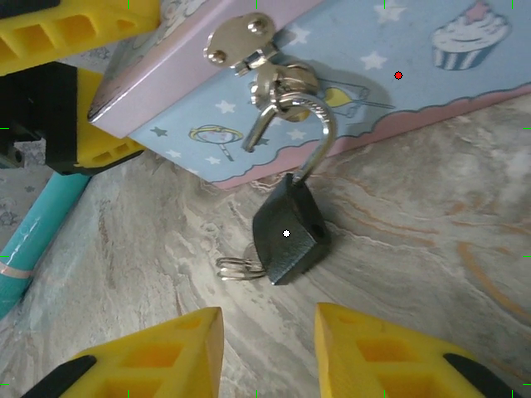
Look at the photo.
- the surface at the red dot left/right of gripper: right
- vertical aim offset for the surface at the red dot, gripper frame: up by 0.064 metres
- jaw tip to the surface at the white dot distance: 0.031 metres
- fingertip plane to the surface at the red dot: 0.032 metres
